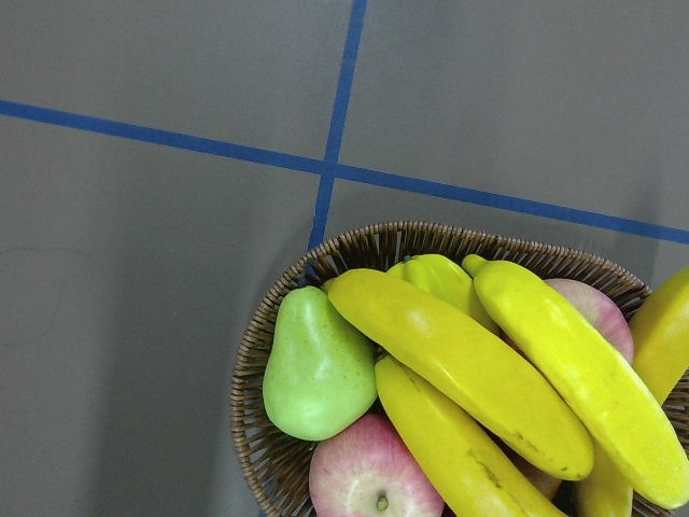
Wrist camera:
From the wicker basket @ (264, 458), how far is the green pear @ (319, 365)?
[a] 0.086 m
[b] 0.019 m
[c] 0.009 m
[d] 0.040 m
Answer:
a
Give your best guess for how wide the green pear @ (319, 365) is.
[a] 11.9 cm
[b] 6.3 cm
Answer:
b
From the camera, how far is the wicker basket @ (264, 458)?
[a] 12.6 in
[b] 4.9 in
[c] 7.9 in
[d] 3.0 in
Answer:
a
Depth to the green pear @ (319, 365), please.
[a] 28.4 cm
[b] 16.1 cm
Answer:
a
